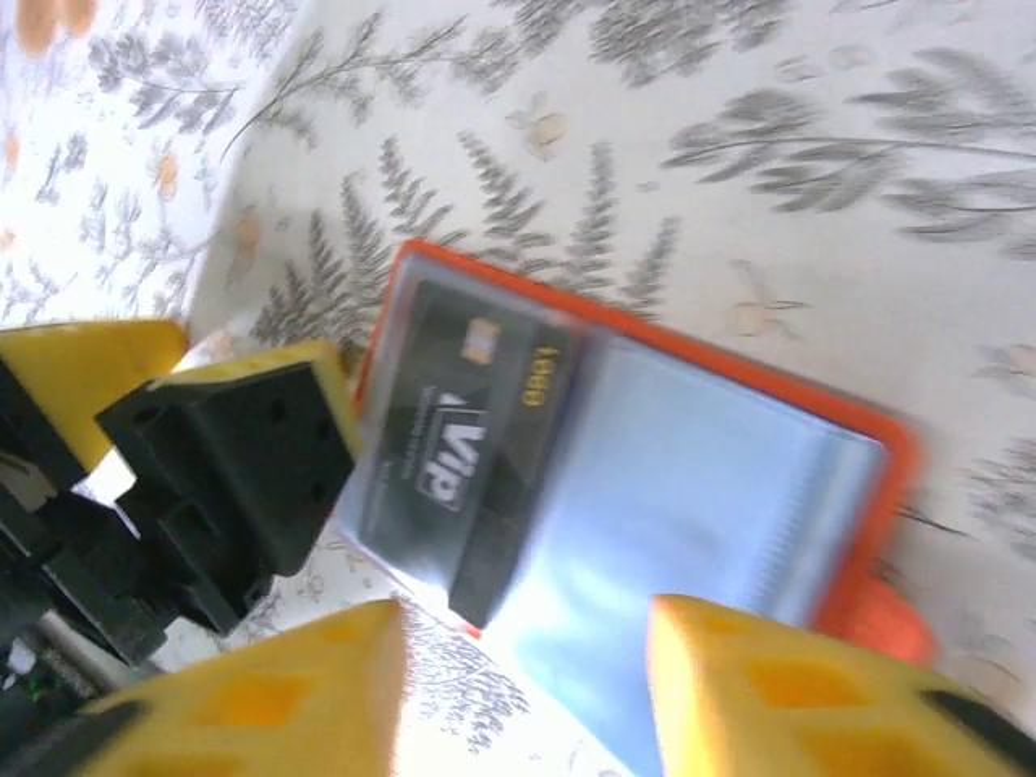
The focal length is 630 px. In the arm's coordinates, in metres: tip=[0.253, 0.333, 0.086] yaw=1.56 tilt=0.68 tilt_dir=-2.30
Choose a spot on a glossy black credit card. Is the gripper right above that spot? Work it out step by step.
Glossy black credit card: at (462, 436)
Going straight down, the gripper lands at: (666, 538)
Offset right in the image ≈ -0.057 m
Offset up in the image ≈ 0.021 m
Image right, in the arm's axes = (cos(yaw), sin(yaw)) = (cos(1.56), sin(1.56)) = (0.011, 1.000)
Image up, in the arm's axes = (-sin(yaw), cos(yaw)) = (-1.000, 0.011)
Move = offset right × image right + offset up × image up = -0.057 × (0.011, 1.000) + 0.021 × (-1.000, 0.011) = (-0.022, -0.057) m
New position = tip + move = (0.253, 0.333) + (-0.022, -0.057) = (0.231, 0.276) m
Length of the move = √((-0.022)² + (-0.057)²) = 0.061 m
Lined up (within 0.02 m)? 0.061 ≥ 0.02, so no
